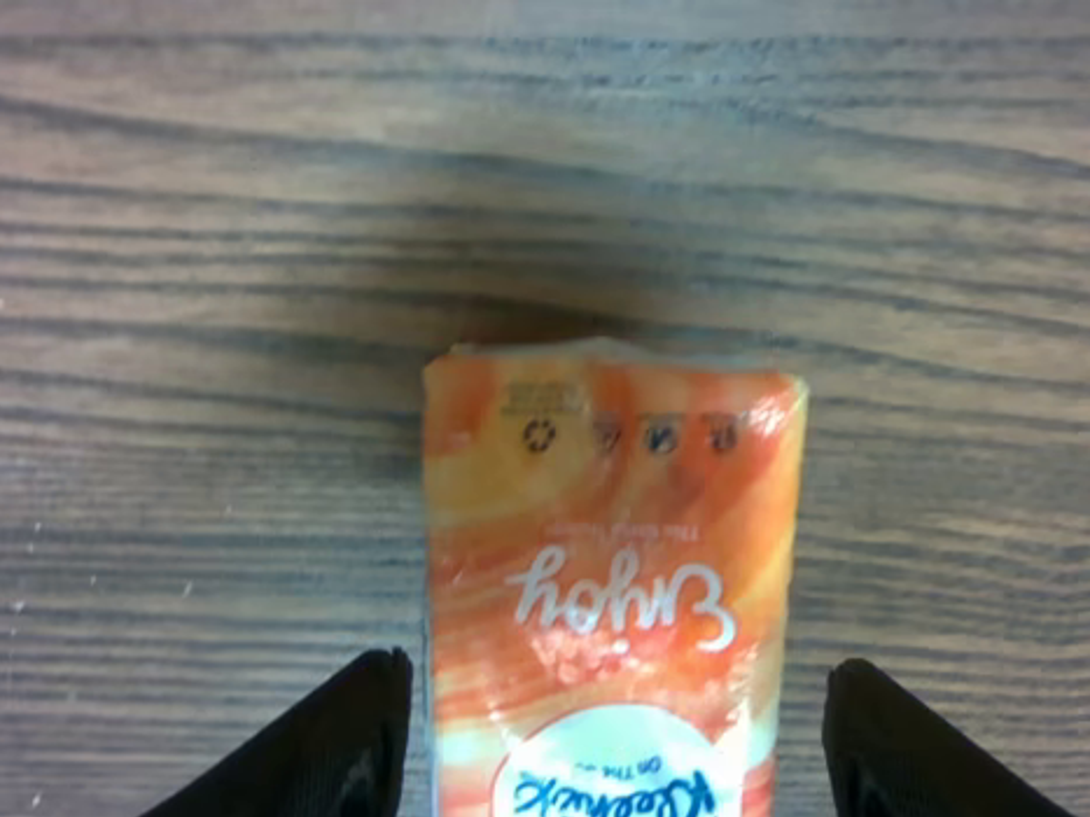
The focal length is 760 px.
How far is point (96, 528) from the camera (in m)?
0.124
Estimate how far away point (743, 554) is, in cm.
9.7
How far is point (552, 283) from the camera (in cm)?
12.2
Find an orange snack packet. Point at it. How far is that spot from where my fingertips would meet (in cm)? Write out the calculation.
Where the fingertips would meet: at (622, 694), depth ≈ 9.5 cm
Orange snack packet: at (612, 456), depth ≈ 9.6 cm
Forward = object depth - fingertip depth = 9.6 - 9.5 = 0.1 cm
Right of the fingertips ≈ -0.1 cm
Down from the fingertips ≈ -3.0 cm
Total distance = √(forward² + right² + down²) = √(0.1² + (-0.1)² + (-3.0)²) = 3.0 cm
